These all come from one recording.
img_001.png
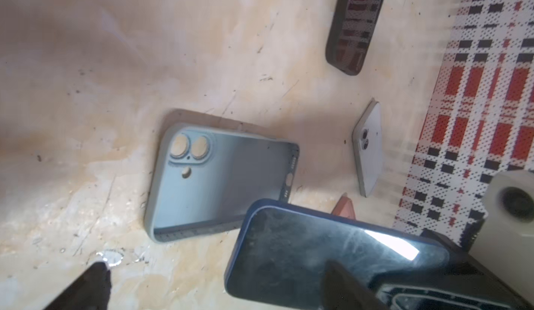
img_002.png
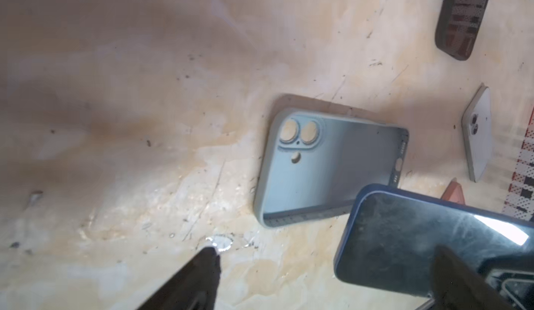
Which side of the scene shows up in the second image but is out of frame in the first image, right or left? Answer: Left
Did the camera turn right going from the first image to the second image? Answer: No
